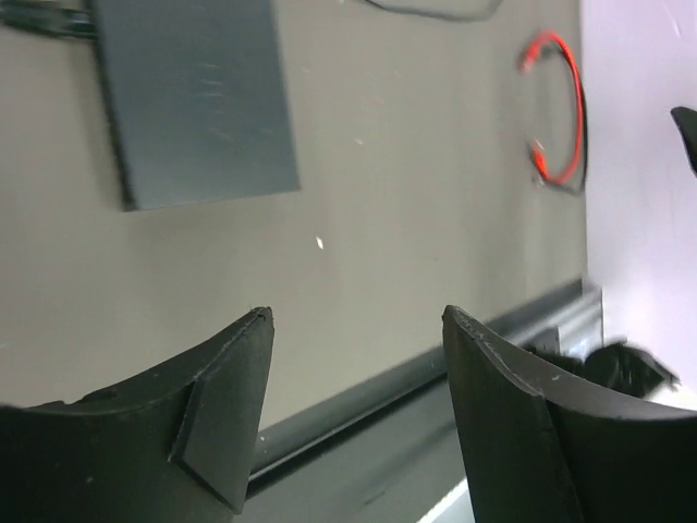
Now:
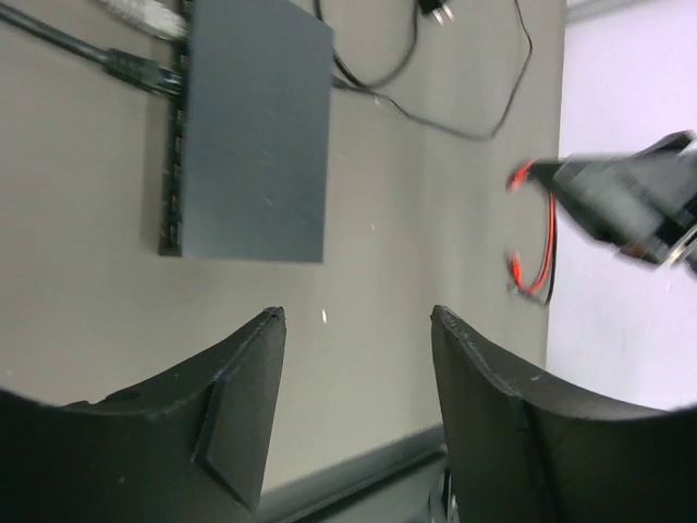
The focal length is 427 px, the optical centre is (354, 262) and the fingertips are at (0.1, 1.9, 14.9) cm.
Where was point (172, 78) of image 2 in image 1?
[81, 18]
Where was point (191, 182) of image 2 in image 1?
[129, 132]
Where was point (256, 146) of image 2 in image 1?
[194, 76]
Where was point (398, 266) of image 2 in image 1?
[396, 178]
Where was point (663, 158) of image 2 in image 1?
out of view
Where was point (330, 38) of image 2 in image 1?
out of view
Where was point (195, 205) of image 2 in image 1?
[139, 154]
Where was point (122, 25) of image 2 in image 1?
out of view
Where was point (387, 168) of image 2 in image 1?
[364, 73]
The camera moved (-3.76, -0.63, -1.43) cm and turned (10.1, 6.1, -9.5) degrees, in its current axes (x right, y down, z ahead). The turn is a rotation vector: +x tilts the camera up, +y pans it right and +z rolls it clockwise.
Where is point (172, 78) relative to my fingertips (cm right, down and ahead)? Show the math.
Match in image 1: (81, 18)
Lens distortion: small
Corrected for the turn = (81, 18) rotated by (-10.1, -6.1, 9.5) degrees = (80, 54)
Shift in x = 80 − 172 = -92 px
Pixels from centre = 80 − 354 = -274 px
Depth = (focal length × move right − pixels from centre × move ahead) ÷ shift = (427 × (-3.76) − (-274) × (-1.43)) ÷ (-92) = (-1605.52 − 391.82) ÷ (-92) = -1997.34 ÷ (-92) = 21.7 cm
Right of the camera = (x − centre x) × depth ÷ focal length = (172 − 354) × 21.7 ÷ 427 = -9.2 cm
Down from the camera = (y − centre y) × depth ÷ focal length = (78 − 262) × 21.7 ÷ 427 = -9.4 cm
From the fingertips = (right, down, depth) − fingertips = (-9.2, -9.4, 21.7) − (0.1, 1.9, 14.9) = (-9.3, -11.3, 6.8) cm
Would the fingertips close on that exact spot? no
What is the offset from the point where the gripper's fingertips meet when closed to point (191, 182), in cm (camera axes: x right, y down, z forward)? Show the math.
Match in image 1: (129, 132)
Lens distortion: small
Corrected for the turn = (129, 132) rotated by (-10.1, -6.1, 9.5) degrees = (99, 166)
Shift in x = 99 − 191 = -92 px
Pixels from centre = 99 − 354 = -255 px
Depth = (focal length × move right − pixels from centre × move ahead) ÷ shift = (427 × (-3.76) − (-255) × (-1.43)) ÷ (-92) = (-1605.52 − 364.65) ÷ (-92) = -1970.17 ÷ (-92) = 21.4 cm
Right of the camera = (x − centre x) × depth ÷ focal length = (191 − 354) × 21.4 ÷ 427 = -8.2 cm
Down from the camera = (y − centre y) × depth ÷ focal length = (182 − 262) × 21.4 ÷ 427 = -4.0 cm
From the fingertips = (right, down, depth) − fingertips = (-8.2, -4.0, 21.4) − (0.1, 1.9, 14.9) = (-8.3, -5.9, 6.5) cm
Would the fingertips close on that exact spot? no
